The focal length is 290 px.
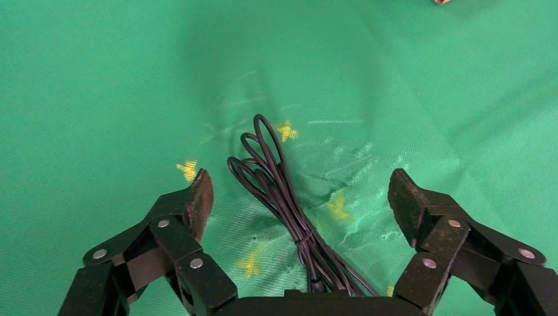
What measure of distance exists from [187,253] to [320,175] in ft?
0.395

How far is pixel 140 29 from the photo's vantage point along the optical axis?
204 millimetres

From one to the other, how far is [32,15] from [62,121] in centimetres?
8.3

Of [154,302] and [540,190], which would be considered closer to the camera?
[154,302]

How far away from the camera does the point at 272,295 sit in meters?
0.171

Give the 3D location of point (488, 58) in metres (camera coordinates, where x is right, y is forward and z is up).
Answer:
(0.172, 0.235, 0.085)

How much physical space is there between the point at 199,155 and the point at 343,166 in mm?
97

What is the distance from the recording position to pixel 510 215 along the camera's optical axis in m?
0.203

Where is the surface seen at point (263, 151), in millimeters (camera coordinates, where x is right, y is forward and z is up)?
(-11, 179, 6)

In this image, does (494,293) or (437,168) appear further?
(437,168)

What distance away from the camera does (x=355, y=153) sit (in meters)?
0.199

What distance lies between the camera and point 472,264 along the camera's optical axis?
0.097 meters

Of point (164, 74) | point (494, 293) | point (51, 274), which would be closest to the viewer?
point (494, 293)

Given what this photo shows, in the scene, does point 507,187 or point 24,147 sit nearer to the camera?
point 24,147

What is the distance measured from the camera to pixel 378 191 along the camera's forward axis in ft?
0.637

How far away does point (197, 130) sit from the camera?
0.191m

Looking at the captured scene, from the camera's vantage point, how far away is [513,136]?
219 millimetres

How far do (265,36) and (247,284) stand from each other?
173mm

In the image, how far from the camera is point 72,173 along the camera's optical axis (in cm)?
17.5

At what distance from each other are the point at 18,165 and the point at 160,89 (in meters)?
0.095

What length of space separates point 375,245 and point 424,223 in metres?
0.076

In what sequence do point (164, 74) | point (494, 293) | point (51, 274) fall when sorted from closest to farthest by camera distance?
point (494, 293)
point (51, 274)
point (164, 74)

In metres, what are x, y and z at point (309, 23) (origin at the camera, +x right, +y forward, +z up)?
(0.022, 0.222, 0.107)
